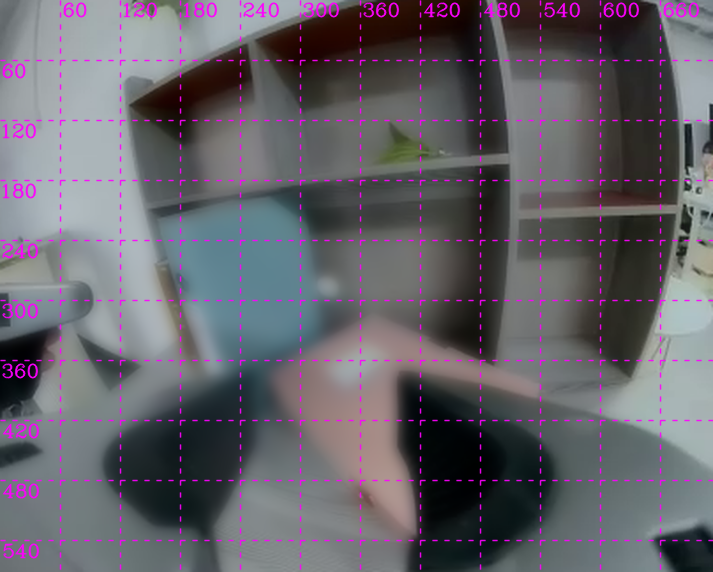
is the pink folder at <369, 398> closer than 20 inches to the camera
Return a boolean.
true

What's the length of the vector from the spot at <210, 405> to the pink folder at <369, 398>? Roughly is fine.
12 inches

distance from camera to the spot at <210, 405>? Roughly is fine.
3 inches

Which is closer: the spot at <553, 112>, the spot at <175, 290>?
the spot at <553, 112>

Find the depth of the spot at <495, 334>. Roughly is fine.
15 inches

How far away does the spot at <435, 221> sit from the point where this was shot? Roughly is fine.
17 inches

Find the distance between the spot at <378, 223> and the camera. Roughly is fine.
18 inches

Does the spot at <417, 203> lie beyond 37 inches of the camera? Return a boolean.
false

